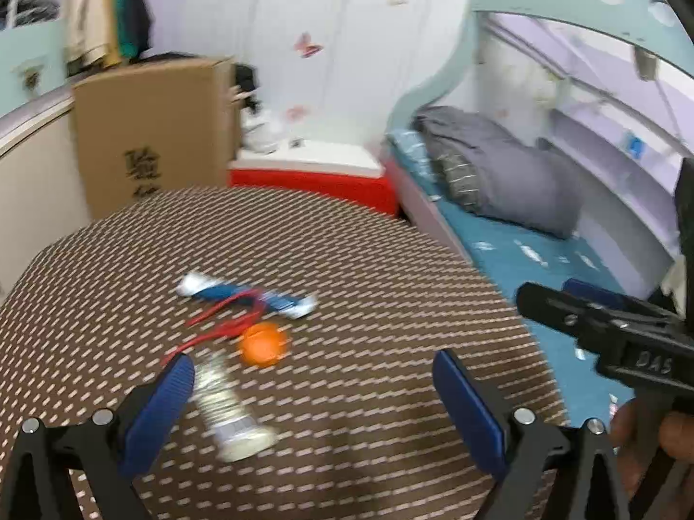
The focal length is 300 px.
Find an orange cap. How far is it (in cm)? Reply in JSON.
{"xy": [263, 344], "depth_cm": 20.2}
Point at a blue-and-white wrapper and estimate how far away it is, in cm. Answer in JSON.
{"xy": [219, 291], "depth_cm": 22.6}
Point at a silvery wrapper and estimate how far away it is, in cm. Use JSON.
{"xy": [226, 406], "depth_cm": 16.5}
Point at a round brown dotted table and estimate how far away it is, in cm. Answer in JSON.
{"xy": [358, 478], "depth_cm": 14.8}
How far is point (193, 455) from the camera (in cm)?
14.3
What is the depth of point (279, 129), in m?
1.23
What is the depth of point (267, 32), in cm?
101.1
